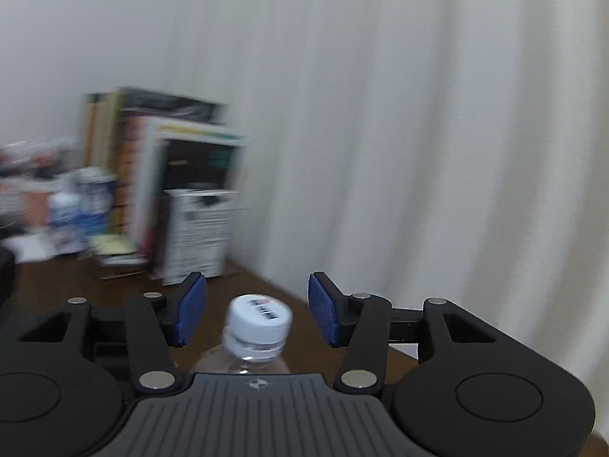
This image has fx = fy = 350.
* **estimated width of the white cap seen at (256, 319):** 3 cm
